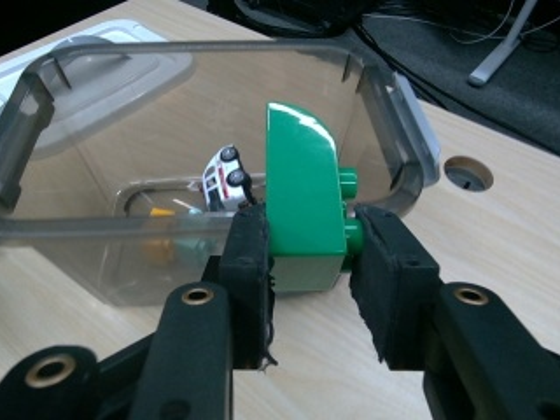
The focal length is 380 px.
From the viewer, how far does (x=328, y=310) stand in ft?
0.958

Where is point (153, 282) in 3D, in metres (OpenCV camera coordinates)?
(-0.084, 0.048, 0.251)

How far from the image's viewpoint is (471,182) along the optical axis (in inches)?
15.63

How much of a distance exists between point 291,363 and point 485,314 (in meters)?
0.225

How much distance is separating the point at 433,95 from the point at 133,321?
156.0cm

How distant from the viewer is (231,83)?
0.977ft

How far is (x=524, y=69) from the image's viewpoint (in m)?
1.690

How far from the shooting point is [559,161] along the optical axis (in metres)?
0.405

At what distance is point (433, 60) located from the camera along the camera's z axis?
1.697 meters

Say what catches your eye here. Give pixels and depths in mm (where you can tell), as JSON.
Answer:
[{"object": "white toy car", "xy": [226, 175], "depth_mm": 310}, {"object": "green toy brick", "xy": [303, 196], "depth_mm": 99}, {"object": "clear grey plastic bin", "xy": [2, 186]}]

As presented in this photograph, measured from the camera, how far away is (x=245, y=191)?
11.96 inches

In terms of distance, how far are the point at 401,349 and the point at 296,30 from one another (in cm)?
188.6

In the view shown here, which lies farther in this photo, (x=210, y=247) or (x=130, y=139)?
(x=130, y=139)

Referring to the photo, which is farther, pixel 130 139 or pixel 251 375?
pixel 130 139

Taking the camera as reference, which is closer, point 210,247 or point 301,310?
point 210,247

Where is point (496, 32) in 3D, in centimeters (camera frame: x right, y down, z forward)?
(104.5, -86.0, 182.6)

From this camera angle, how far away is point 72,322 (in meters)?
0.278

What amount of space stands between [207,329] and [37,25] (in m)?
0.878
